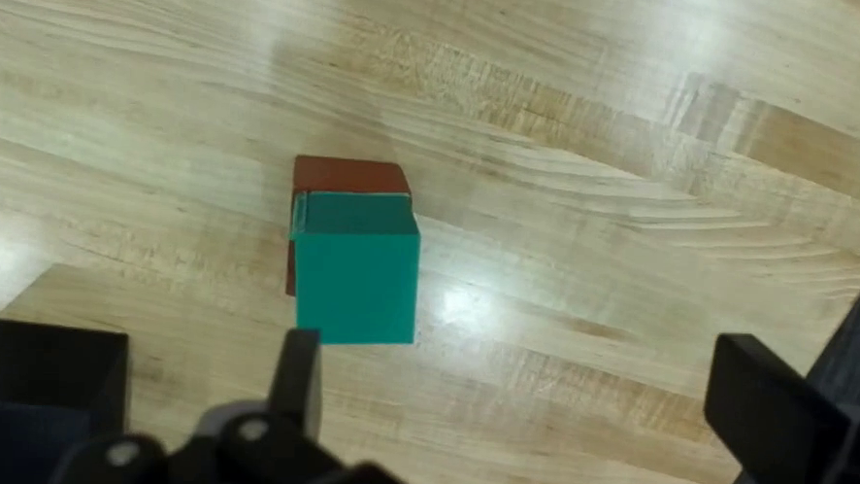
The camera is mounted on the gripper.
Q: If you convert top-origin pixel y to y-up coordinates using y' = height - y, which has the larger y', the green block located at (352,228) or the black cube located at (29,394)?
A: the green block
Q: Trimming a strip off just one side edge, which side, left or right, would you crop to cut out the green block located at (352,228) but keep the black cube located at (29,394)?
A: right
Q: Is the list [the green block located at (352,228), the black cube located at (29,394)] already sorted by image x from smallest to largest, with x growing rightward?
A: no
